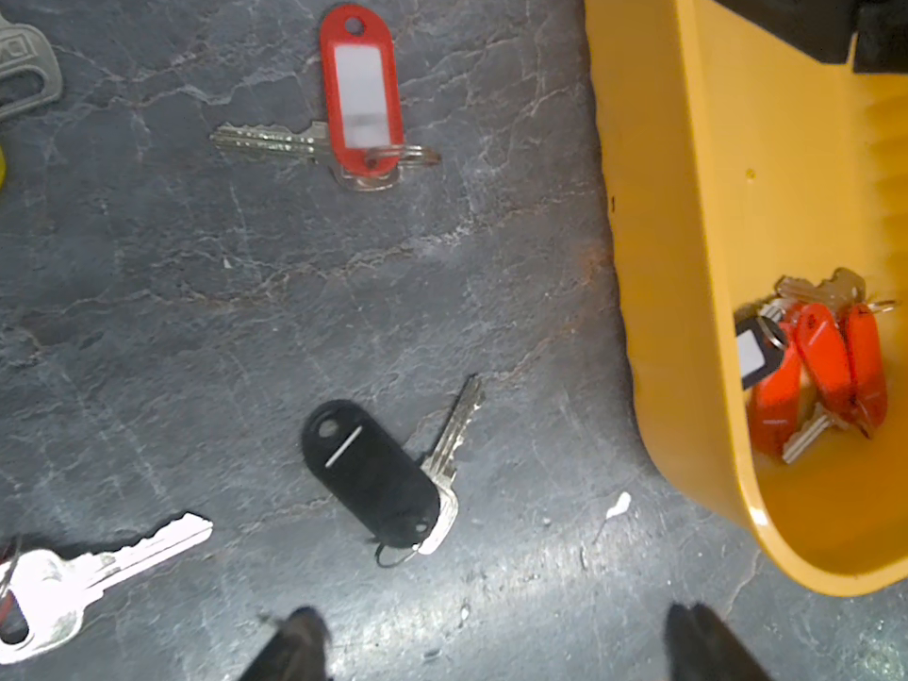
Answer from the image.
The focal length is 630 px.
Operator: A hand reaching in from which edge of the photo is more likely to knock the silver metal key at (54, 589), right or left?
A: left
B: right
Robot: A
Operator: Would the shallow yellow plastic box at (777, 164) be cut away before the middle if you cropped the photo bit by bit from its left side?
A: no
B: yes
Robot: A
